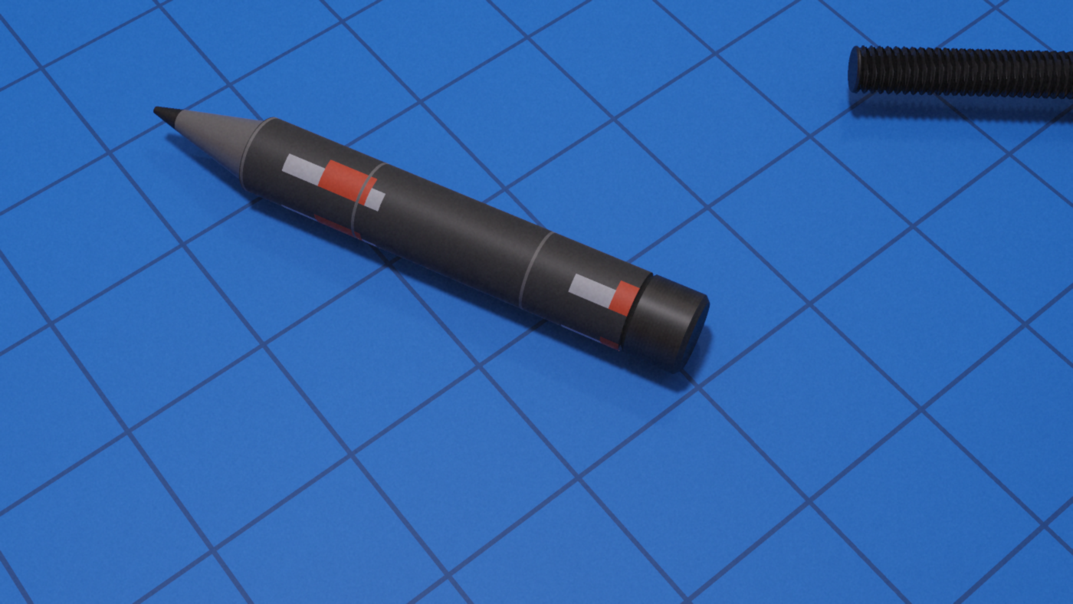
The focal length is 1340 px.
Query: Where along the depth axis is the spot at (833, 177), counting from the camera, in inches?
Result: around 10.8 inches
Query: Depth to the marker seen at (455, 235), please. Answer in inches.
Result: around 9.7 inches
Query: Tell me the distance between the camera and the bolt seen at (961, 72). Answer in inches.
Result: around 10.7 inches
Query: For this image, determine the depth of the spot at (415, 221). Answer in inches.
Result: around 9.8 inches
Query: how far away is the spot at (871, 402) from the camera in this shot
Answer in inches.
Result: around 9.7 inches
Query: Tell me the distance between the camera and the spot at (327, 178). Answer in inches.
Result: around 10.0 inches
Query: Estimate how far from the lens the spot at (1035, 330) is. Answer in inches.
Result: around 10.0 inches
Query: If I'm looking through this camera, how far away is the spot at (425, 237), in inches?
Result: around 9.8 inches
